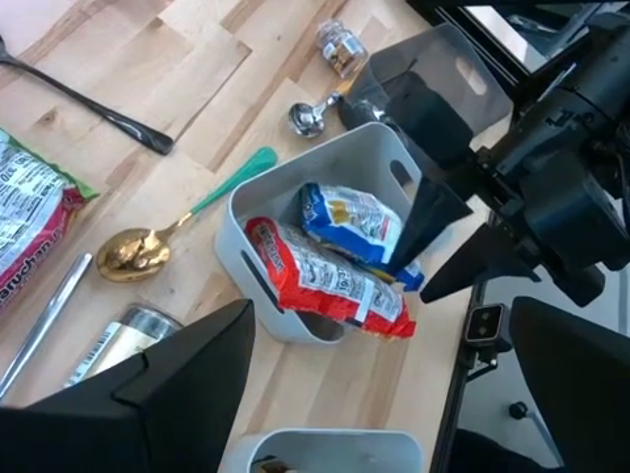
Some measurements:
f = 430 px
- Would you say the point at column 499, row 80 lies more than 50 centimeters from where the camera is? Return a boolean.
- True
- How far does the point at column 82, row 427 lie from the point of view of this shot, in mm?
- Roughly 49 millimeters.
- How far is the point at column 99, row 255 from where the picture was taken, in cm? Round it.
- It's 31 centimeters away.
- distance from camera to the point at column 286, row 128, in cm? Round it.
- 45 centimeters, roughly.
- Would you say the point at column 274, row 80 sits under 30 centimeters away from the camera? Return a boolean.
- False
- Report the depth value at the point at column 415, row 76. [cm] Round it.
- Looks like 52 centimeters.
